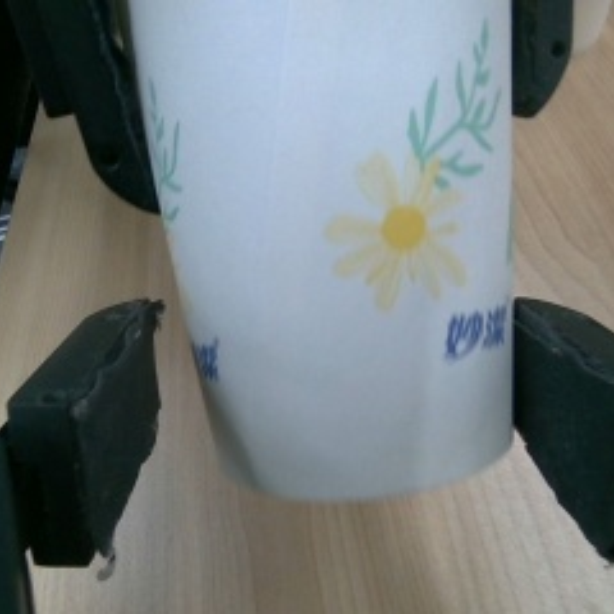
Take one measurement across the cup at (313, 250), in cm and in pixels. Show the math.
Physical size ≈ 4.4 cm
Endpoints: (172, 250), (510, 250)
Apparent size = 510 − 172 = 338 px
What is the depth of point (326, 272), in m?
0.064
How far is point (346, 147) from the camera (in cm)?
6.1
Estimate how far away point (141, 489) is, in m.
0.192
